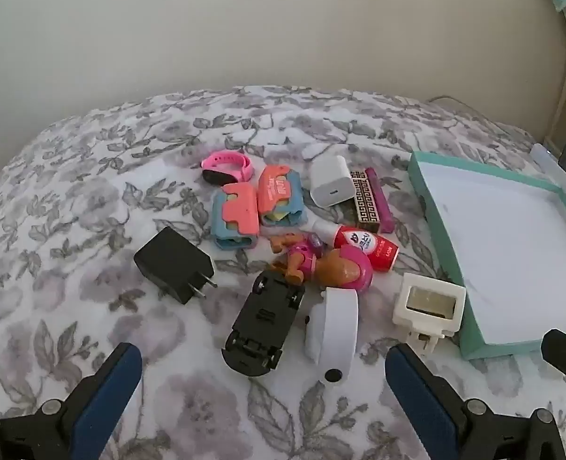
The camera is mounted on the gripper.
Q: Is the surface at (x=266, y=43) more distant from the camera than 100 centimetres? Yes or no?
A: no
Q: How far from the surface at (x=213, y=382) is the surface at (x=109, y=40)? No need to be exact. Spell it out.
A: seventy-five centimetres
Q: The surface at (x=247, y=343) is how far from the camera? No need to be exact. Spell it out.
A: seventeen centimetres
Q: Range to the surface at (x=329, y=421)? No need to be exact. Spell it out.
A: fifteen centimetres
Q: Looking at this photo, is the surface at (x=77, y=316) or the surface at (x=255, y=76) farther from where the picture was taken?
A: the surface at (x=255, y=76)
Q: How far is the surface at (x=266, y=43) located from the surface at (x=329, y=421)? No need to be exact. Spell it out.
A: sixty-two centimetres
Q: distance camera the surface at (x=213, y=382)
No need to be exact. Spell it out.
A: seventeen centimetres
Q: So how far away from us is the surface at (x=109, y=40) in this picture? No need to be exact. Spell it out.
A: forty-nine centimetres
